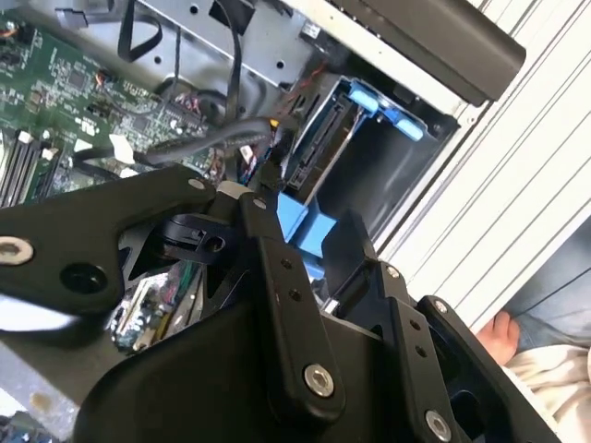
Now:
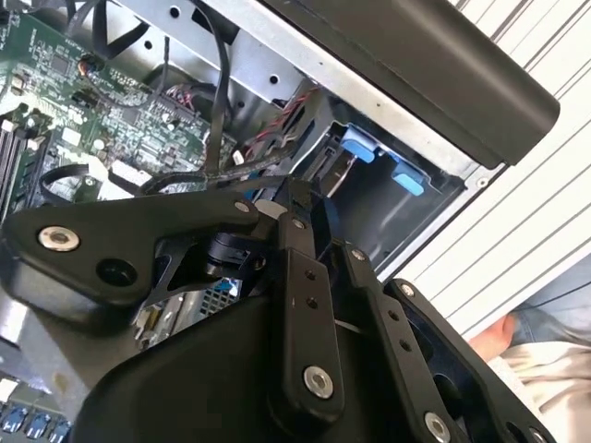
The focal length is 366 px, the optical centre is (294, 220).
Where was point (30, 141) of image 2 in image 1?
[45, 151]
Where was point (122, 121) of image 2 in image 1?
[132, 130]
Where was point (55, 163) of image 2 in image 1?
[66, 176]
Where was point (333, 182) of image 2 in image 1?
[342, 138]
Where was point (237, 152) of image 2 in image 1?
[245, 146]
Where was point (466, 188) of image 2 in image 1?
[459, 126]
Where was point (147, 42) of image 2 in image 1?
[157, 58]
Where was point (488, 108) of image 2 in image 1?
[470, 51]
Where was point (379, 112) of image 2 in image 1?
[380, 59]
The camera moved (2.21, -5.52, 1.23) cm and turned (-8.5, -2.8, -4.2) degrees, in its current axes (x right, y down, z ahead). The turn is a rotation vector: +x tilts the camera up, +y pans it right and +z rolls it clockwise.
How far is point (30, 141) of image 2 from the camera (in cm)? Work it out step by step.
In image 1: (45, 151)
Lens distortion: small
With the camera's turn undone = (45, 151) rotated by (8.5, 2.8, 4.2) degrees = (68, 78)
Shift in y = 78 - 141 = -63 px
Pixels from centre = 78 - 220 = -142 px
Depth = (focal length * move down - pixels from centre * move ahead) / shift = (366 * (-5.52) - (-142) * 1.23) / (-63) = (-2020.32 - (-174.66)) / (-63) = -1845.66 / (-63) = 29.3 cm
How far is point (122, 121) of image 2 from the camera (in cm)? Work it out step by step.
In image 1: (132, 130)
Lens distortion: small
With the camera's turn undone = (132, 130) rotated by (8.5, 2.8, 4.2) degrees = (154, 61)
Shift in y = 61 - 121 = -60 px
Pixels from centre = 61 - 220 = -159 px
Depth = (focal length * move down - pixels from centre * move ahead) / shift = (366 * (-5.52) - (-159) * 1.23) / (-60) = (-2020.32 - (-195.57)) / (-60) = -1824.75 / (-60) = 30.4 cm
